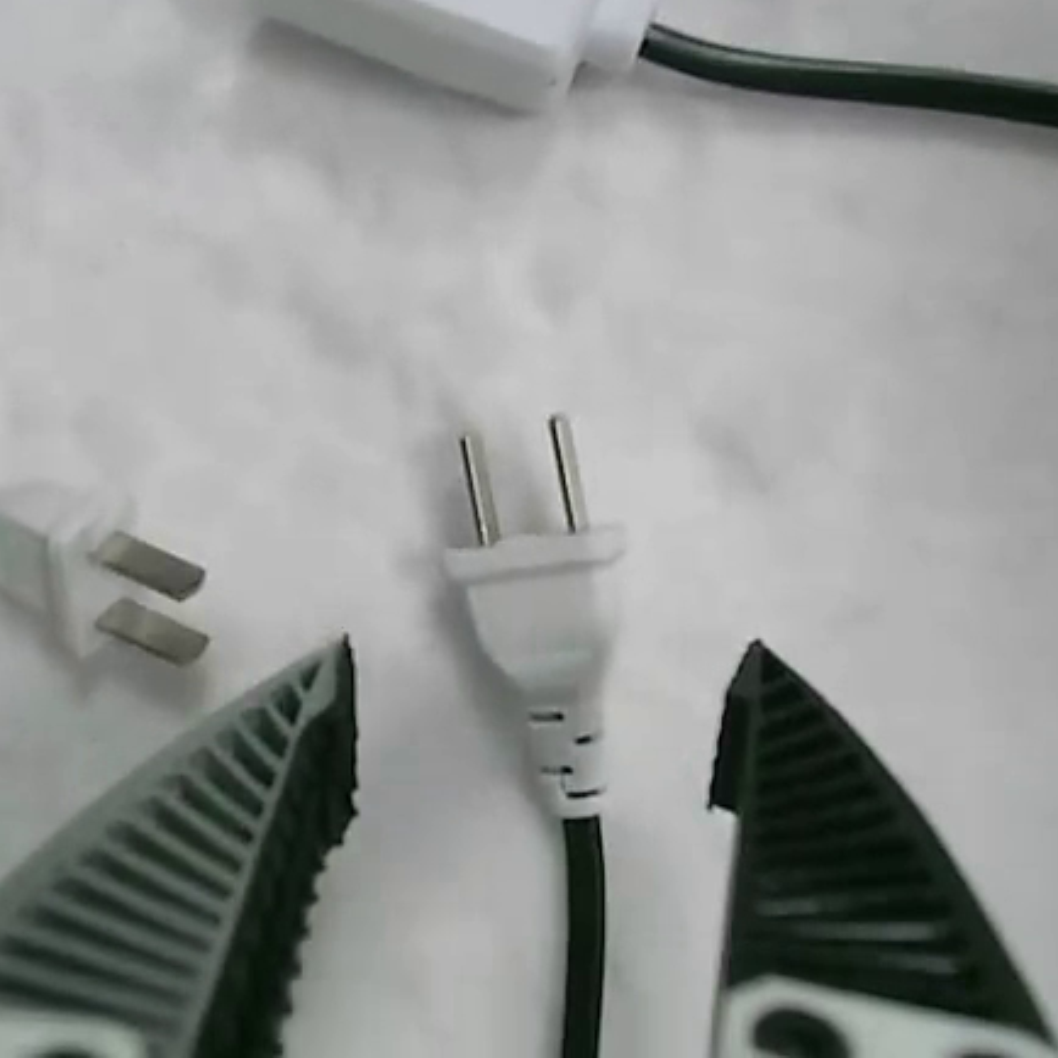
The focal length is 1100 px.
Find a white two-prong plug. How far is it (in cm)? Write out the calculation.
Location: (542, 600)
Opposite edges: (472, 610), (615, 620)
Apparent size = sqrt((615 - 472)**2 + (620 - 610)**2) = 143 px
True size ~ 1.9 cm
Depth = focal length * true size / apparent size = 1100 * 1.9 / 143 = 14.6 cm
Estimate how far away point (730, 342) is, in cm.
14.6
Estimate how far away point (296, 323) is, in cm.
15.5
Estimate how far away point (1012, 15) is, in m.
0.142
